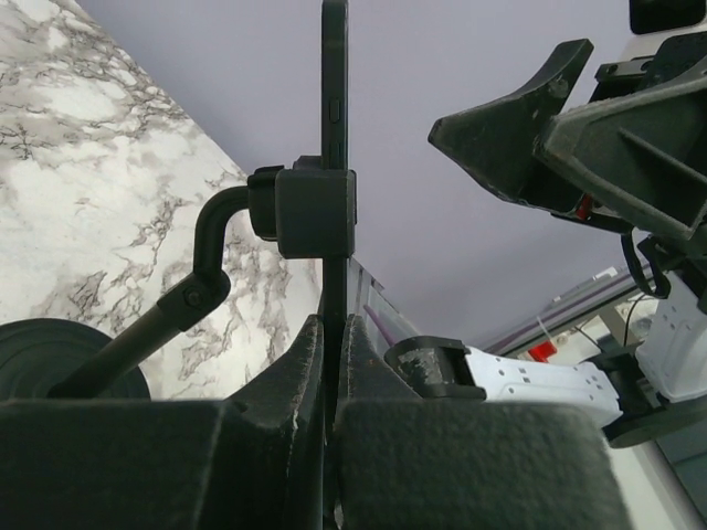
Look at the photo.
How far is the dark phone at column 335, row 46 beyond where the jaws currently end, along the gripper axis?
1.8 inches.
